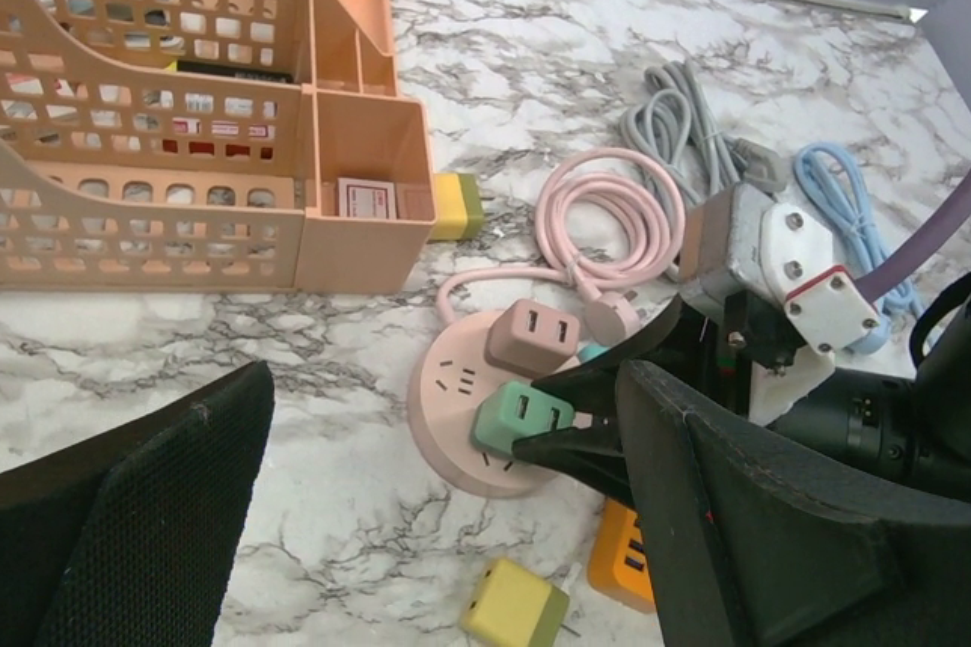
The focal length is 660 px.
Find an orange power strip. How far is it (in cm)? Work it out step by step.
Pixel: (618, 563)
Edges: (605, 505), (623, 602)
Span in pixels = √((623 - 605)² + (602 - 505)²) = 99 px
True span ≈ 5.4 cm
Distance from the camera = focal length × true span / span in pixels = 660 × 5.4 / 99 = 36.0 cm
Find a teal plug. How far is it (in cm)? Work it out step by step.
Pixel: (516, 413)
Edges: (473, 440), (552, 396)
Span in pixels = √((552 - 473)² + (440 - 396)²) = 90 px
True span ≈ 4.7 cm
Distance from the camera = focal length × true span / span in pixels = 660 × 4.7 / 90 = 34.5 cm
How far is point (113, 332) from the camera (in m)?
0.356
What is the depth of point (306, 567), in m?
0.337
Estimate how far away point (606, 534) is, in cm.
38.1
